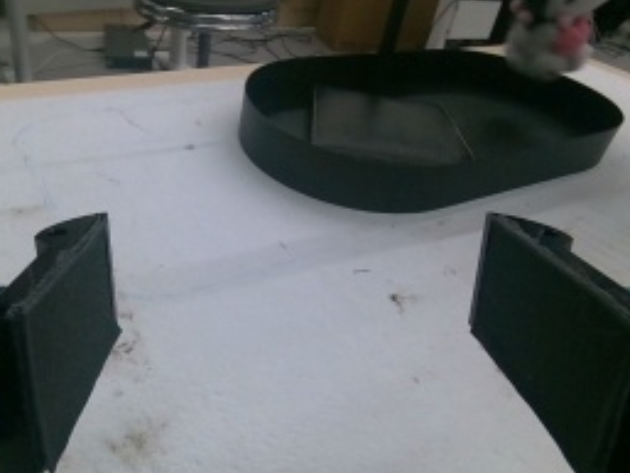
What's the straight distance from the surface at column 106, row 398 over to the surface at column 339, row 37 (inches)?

About 101.9 inches, straight-line.

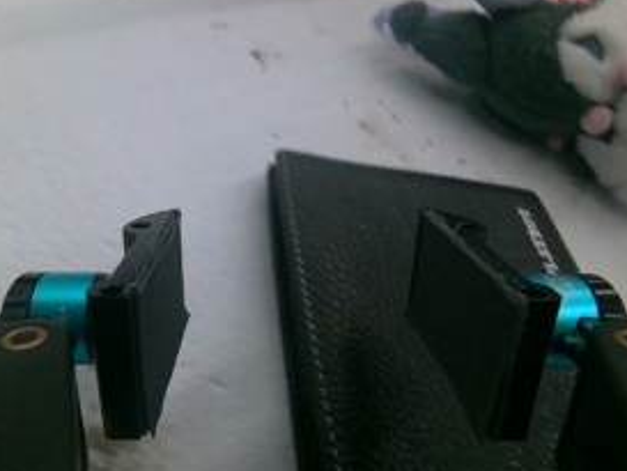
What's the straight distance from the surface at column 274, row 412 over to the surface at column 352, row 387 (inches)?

About 0.8 inches, straight-line.

